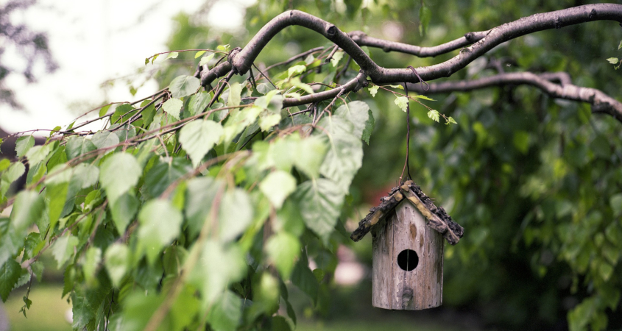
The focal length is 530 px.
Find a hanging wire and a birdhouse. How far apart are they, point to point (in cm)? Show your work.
Hanging wire: at (408, 123), depth: about 73.4 cm
Birdhouse: at (408, 248), depth: about 84.4 cm
Gap across the image: about 19.0 cm
Depth gap = 84.4 - 73.4 = 11.0 cm
Total distance = sqrt(gap across the image^2 + depth gap^2) = sqrt(19.0^2 + 11.0^2) = 22.0 cm
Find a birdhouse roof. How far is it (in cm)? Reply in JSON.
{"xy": [420, 204], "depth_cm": 82.6}
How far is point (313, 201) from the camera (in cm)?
54.9
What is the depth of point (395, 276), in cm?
84.8
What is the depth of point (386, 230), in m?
0.854
